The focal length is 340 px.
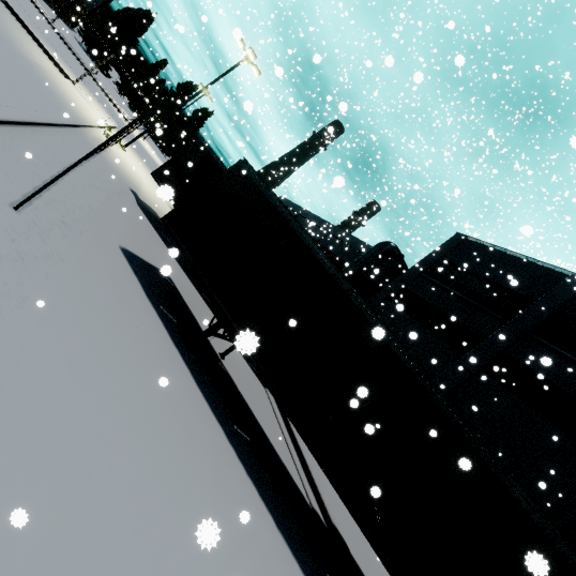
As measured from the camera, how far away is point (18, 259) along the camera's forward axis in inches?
190

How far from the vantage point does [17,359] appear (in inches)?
151

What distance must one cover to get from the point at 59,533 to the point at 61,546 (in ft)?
0.35

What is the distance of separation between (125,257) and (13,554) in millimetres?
7525

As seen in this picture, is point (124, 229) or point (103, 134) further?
point (103, 134)

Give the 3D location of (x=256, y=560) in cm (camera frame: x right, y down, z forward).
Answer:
(-49, 425, 538)

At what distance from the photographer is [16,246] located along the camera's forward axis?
4984mm

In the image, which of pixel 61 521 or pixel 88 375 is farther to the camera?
pixel 88 375

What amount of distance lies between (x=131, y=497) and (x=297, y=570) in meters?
4.10

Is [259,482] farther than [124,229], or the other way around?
[124,229]

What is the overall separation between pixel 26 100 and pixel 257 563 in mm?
12573

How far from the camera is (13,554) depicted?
8.57ft

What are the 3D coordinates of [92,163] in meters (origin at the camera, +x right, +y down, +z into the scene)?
(-7.02, -4.48, 12.27)

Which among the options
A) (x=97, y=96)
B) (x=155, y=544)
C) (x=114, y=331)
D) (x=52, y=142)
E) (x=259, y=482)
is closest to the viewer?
(x=155, y=544)

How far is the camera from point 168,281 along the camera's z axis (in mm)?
11373

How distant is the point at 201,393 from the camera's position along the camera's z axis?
25.4ft

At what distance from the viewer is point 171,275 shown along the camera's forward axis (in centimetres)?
1220

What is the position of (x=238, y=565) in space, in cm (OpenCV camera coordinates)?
(-71, 394, 489)

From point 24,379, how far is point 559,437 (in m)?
16.9

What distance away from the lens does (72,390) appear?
4266 mm

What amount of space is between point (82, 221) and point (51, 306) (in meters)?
3.74

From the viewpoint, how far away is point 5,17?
52.2 ft

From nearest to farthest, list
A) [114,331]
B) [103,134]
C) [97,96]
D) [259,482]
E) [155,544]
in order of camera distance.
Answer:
[155,544]
[114,331]
[259,482]
[103,134]
[97,96]
